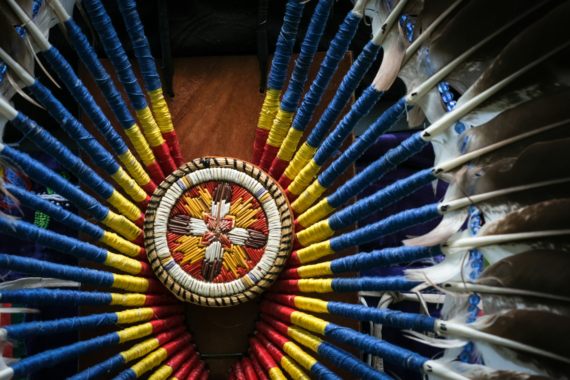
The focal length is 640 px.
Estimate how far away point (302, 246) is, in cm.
44.5
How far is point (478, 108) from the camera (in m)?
0.36
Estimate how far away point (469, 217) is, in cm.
36.6
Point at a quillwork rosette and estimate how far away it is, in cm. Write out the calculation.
Pixel: (217, 231)
Opposite edges: (182, 298), (252, 165)
Size in pixels = √((252 − 182)² + (298 − 165)²) = 150 px
True size ≈ 9.9 cm
Distance = focal length × true size / size in pixels = 640 × 9.9 / 150 = 42.2 cm
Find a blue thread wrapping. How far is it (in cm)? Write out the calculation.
Pixel: (326, 71)
Opposite edges: (296, 129), (354, 14)
Size in pixels = √((354 − 296)² + (129 − 14)²) = 129 px
True size ≈ 8.2 cm
Distance = focal length × true size / size in pixels = 640 × 8.2 / 129 = 40.7 cm
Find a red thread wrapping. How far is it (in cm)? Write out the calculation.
Pixel: (259, 144)
Opposite edges: (255, 164), (263, 129)
Size in pixels = √((263 − 255)² + (164 − 129)²) = 36 px
True size ≈ 2.5 cm
Distance = focal length × true size / size in pixels = 640 × 2.5 / 36 = 44.4 cm
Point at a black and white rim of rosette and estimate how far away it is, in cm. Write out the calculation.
Pixel: (228, 176)
Opposite edges: (162, 282), (272, 180)
Size in pixels = √((272 − 162)² + (282 − 180)²) = 150 px
True size ≈ 9.9 cm
Distance = focal length × true size / size in pixels = 640 × 9.9 / 150 = 42.2 cm
